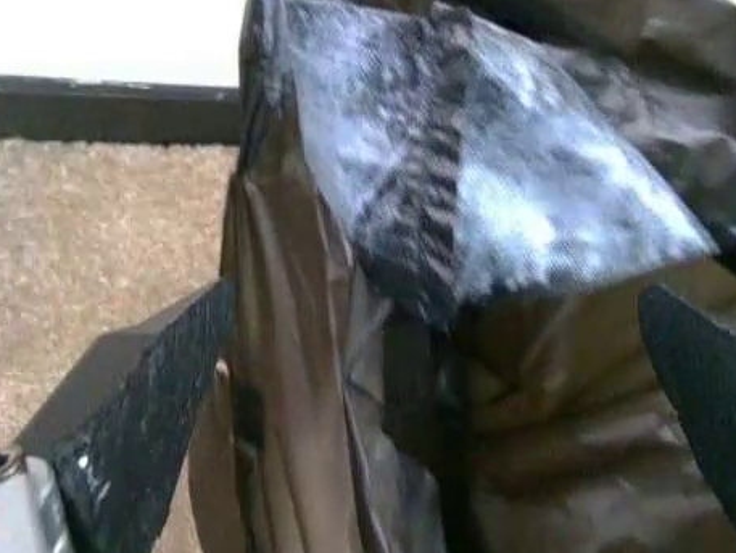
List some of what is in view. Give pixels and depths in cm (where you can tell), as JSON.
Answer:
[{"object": "garbage bag", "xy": [524, 231]}, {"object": "dark baseboard", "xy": [57, 105], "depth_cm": 40.6}]

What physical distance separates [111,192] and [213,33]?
0.131 m

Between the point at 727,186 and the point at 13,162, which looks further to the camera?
the point at 13,162

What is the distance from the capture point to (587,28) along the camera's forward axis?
16.8 centimetres

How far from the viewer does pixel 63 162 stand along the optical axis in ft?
1.397

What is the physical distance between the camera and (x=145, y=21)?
0.373 meters

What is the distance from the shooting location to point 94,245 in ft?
1.357

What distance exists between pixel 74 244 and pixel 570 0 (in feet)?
1.252

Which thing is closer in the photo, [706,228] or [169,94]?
[706,228]

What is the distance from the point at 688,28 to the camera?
16.1 centimetres

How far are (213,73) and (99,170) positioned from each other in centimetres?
11.1

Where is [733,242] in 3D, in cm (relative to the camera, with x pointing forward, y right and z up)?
(15.6, 11.4, 0.8)

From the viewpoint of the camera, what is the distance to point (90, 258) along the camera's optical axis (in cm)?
41.0

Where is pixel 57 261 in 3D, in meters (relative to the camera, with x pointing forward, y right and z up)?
(0.402, -0.233, 0.008)

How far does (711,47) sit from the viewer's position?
0.161 metres

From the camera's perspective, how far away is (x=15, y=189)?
0.408 m

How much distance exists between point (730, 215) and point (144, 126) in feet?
1.362

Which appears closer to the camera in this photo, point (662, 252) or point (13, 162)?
point (662, 252)
